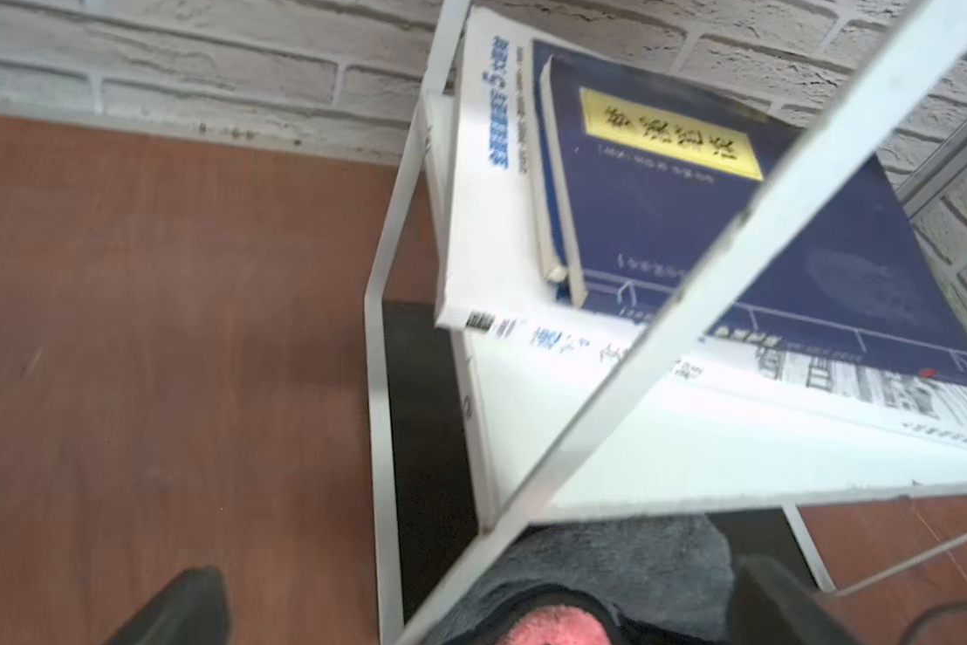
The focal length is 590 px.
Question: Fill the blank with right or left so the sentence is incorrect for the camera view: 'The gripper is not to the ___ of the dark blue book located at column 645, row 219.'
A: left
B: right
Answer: A: left

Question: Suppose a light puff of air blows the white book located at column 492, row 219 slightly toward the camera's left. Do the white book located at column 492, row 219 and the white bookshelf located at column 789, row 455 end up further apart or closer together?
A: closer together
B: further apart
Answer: B: further apart

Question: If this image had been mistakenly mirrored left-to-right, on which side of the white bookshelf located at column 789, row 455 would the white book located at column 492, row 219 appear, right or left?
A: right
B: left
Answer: A: right

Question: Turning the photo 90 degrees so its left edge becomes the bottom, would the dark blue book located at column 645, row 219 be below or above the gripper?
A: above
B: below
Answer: A: above

